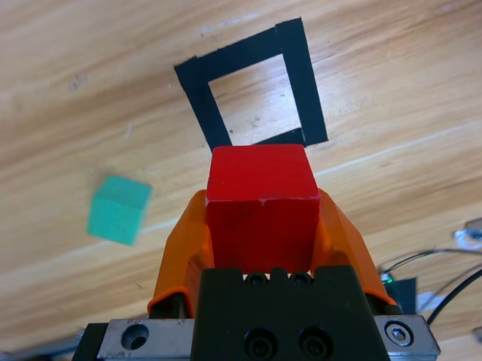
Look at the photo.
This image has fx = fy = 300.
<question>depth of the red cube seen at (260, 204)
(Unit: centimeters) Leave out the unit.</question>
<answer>10.6</answer>
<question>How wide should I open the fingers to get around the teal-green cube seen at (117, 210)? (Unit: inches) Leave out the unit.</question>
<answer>1.7</answer>
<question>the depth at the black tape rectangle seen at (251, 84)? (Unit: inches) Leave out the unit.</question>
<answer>9.4</answer>
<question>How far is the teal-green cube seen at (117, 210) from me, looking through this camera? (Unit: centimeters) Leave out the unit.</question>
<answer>24.1</answer>
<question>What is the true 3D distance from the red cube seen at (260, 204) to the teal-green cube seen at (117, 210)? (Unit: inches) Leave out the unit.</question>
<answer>6.8</answer>
